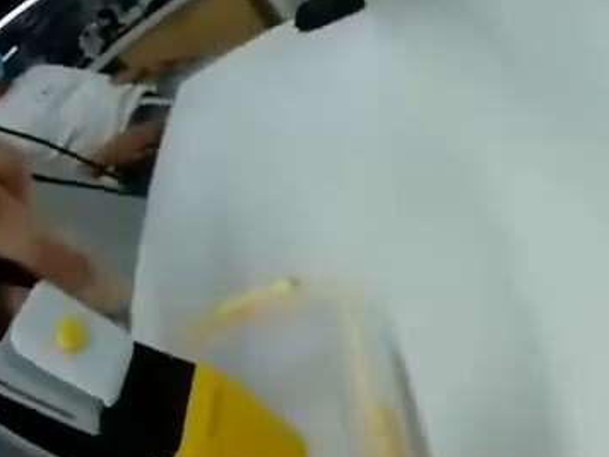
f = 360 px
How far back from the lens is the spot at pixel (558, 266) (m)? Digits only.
0.167
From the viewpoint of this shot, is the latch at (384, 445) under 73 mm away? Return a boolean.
False
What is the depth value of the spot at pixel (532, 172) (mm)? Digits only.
204
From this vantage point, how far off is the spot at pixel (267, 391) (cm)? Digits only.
21.2
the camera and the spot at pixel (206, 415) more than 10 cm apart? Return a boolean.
False
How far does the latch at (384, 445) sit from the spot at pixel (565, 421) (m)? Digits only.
0.099
